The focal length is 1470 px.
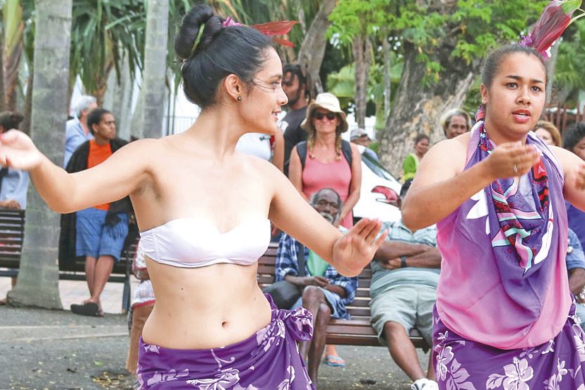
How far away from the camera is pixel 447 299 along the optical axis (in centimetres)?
465

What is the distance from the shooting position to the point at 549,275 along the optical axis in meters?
4.61

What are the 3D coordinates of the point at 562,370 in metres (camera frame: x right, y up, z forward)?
(0.86, -0.56, 4.61)

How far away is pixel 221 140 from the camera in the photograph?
402cm

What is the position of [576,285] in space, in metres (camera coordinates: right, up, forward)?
(1.69, -0.54, 8.63)

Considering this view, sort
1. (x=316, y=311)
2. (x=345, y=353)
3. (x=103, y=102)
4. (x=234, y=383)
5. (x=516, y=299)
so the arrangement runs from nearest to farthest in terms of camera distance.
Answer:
(x=234, y=383)
(x=516, y=299)
(x=316, y=311)
(x=345, y=353)
(x=103, y=102)

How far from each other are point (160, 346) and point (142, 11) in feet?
74.0

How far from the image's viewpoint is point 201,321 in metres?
3.86

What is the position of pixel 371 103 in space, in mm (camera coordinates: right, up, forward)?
(3019, 3498, 56461)

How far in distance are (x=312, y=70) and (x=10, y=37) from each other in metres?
5.56

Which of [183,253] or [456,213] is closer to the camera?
[183,253]

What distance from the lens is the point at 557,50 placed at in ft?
127

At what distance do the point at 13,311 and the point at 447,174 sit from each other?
9.24 meters

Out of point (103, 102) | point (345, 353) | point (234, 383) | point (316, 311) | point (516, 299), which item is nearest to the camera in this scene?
point (234, 383)

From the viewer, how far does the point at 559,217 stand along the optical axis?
469 centimetres

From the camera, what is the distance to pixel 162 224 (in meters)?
3.91

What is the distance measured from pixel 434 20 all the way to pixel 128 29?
9.03 meters

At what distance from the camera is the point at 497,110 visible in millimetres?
4598

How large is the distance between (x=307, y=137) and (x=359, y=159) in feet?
1.77

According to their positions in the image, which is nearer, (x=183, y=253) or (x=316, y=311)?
(x=183, y=253)

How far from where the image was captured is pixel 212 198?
155 inches

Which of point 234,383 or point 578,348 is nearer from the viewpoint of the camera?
point 234,383

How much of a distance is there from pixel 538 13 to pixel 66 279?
706 cm
